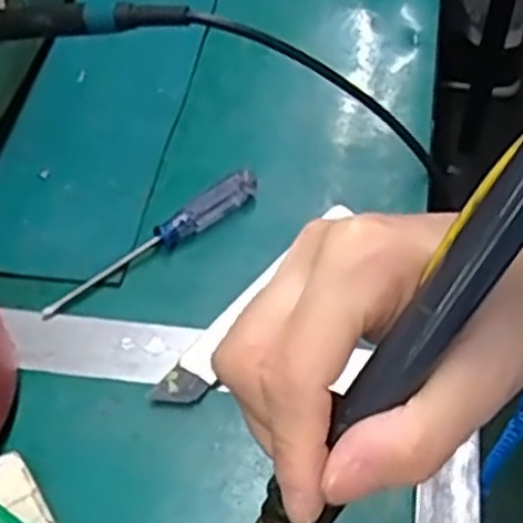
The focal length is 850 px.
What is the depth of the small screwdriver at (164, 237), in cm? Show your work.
Edges: (41, 312), (256, 178)
Actual size parallel to the image plane ≈ 11.6 cm
Size in the image = √((256 − 41)² + (312 − 178)²) = 253 px
Distance = focal length × actual size ÷ size in the image = 850 × 11.6 ÷ 253 = 39.0 cm
